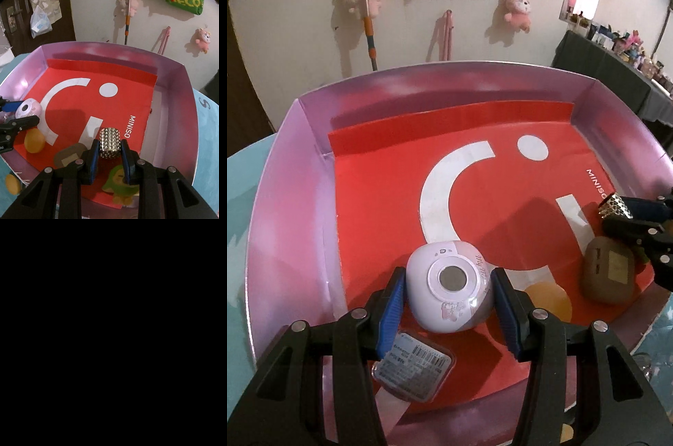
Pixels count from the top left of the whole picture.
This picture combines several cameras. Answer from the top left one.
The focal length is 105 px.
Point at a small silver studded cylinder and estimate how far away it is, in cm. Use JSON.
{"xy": [109, 145], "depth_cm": 10.7}
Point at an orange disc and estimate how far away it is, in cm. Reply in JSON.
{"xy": [34, 141], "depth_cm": 11.6}
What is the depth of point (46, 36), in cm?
63.9
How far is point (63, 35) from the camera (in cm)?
83.5
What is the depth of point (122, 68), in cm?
17.0
